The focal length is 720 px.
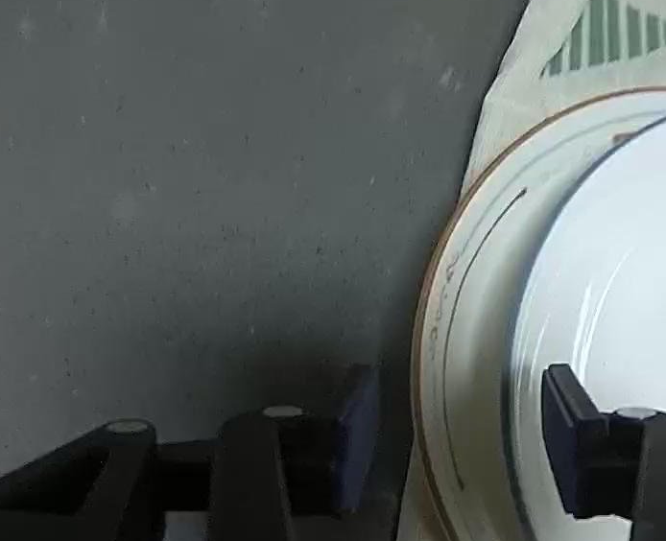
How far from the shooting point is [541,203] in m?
0.191

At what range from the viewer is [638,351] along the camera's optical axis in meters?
0.183

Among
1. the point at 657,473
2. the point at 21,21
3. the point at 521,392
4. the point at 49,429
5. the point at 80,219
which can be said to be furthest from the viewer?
the point at 21,21

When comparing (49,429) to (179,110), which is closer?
(49,429)

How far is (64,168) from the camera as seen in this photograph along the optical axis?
0.242 meters

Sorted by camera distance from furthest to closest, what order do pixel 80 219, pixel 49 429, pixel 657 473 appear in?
pixel 80 219
pixel 49 429
pixel 657 473

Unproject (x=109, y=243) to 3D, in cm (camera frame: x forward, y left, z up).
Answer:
(23.3, 7.6, 0.8)

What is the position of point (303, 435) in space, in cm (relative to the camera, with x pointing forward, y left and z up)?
(10.4, 0.5, -2.4)

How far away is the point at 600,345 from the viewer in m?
0.182

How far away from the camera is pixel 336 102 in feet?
0.824

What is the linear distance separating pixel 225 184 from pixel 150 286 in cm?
4.3

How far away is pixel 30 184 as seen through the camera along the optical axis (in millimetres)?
239

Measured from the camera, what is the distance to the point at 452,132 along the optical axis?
0.247m

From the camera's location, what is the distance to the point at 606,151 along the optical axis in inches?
7.20

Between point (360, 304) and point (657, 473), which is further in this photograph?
point (360, 304)

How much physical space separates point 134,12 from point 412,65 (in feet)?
0.371

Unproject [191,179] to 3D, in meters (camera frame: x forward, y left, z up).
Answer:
(0.240, 0.049, 0.030)

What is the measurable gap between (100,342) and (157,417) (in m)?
0.031

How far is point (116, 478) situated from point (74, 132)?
0.189 meters

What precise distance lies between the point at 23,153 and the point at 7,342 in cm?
6.9

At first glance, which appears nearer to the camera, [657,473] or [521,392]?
[657,473]

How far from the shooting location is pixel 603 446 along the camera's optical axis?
0.335 ft

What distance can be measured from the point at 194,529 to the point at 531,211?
132mm
